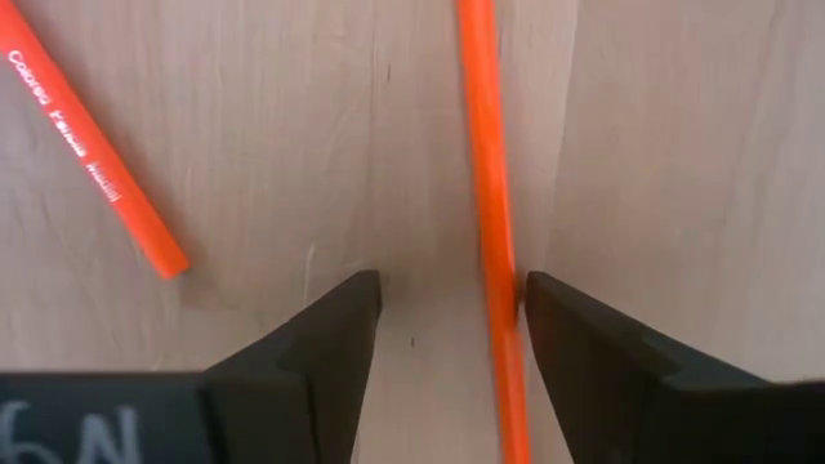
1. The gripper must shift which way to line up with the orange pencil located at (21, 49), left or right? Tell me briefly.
I'd say left.
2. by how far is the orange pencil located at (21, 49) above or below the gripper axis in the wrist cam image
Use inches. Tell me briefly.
2.4 inches up.
